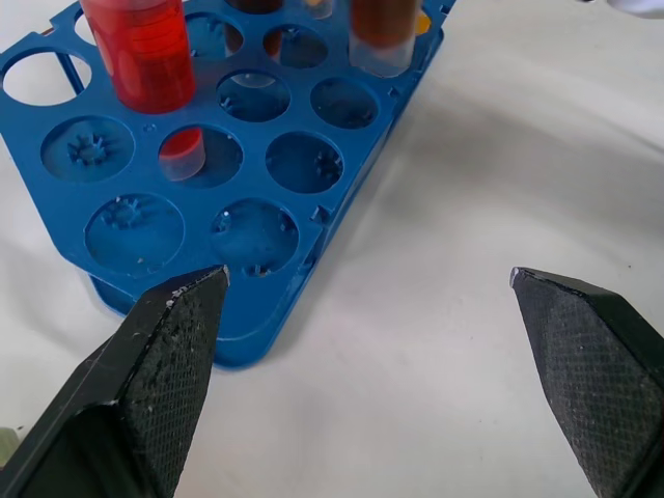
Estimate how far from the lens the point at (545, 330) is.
8.7 cm
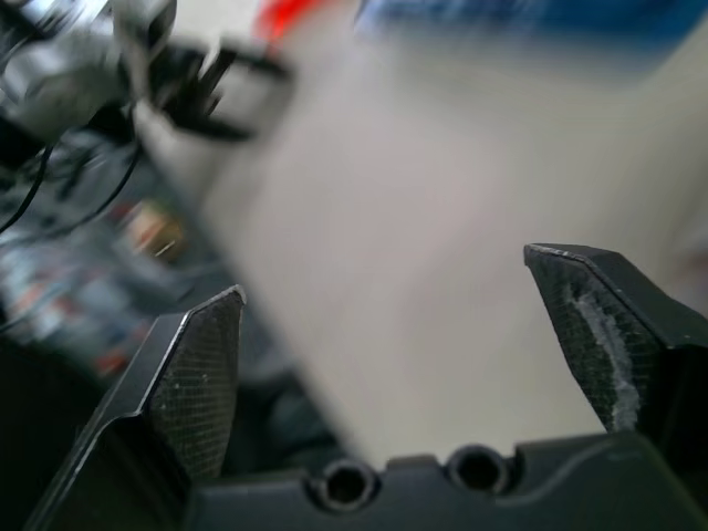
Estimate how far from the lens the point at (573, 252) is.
8.5 cm
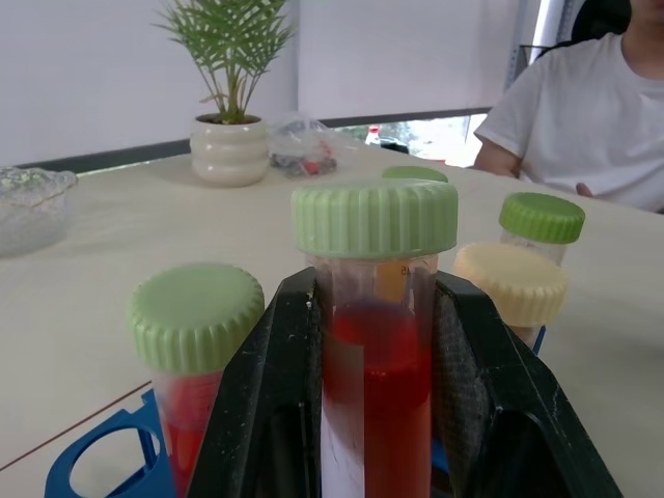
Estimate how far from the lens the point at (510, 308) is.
12.3 cm
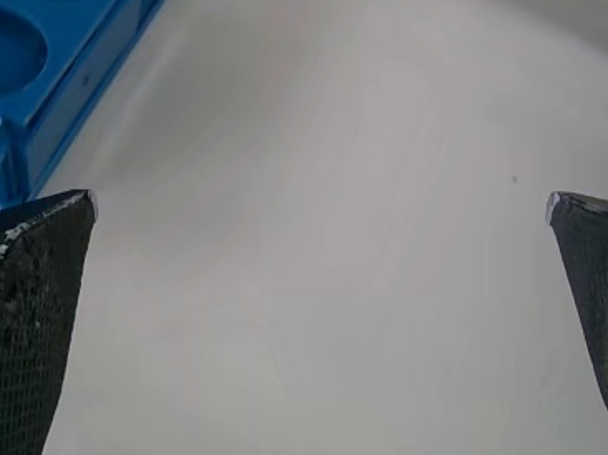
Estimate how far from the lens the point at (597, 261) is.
9.2 cm
